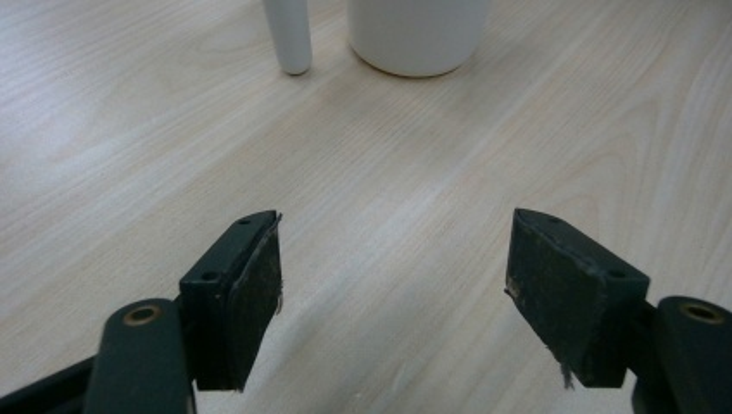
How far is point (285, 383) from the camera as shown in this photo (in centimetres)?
11.4

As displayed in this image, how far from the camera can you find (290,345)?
12.0 cm

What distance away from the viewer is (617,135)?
0.565 feet

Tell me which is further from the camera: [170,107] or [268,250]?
[170,107]

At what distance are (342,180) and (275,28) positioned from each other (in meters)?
0.076

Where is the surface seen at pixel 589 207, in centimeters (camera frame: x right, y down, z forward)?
(9.0, 0.0, 15.1)

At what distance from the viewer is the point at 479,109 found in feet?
0.589

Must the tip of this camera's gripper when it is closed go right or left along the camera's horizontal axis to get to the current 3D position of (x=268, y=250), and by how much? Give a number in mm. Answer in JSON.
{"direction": "left", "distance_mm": 32}

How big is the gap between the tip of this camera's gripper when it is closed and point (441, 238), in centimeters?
3.5

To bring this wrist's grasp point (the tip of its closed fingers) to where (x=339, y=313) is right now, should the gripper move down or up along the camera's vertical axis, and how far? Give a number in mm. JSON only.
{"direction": "down", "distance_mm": 28}

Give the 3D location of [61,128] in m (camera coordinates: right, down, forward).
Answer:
(-0.139, -0.036, 0.169)

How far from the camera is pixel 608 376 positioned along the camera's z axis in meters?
0.069

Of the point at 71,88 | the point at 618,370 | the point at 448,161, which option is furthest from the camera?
the point at 71,88

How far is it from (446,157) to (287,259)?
8.0 centimetres

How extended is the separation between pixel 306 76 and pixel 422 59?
0.191 ft

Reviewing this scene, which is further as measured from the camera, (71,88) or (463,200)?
(71,88)

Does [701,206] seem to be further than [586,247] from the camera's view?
Yes

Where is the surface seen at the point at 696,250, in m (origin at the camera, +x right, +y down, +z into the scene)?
(0.125, 0.017, 0.141)

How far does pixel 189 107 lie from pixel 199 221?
0.065 meters

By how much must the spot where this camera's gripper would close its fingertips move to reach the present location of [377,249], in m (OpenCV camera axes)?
(-0.006, 0.008, 0.026)

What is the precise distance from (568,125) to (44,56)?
26.9 cm

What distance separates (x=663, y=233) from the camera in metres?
0.145

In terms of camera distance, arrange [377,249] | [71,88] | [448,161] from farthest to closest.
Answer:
1. [71,88]
2. [448,161]
3. [377,249]

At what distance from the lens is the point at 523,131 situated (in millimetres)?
172

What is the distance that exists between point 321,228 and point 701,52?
0.761 ft

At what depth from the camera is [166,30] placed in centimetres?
21.0

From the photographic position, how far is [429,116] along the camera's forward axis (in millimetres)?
177
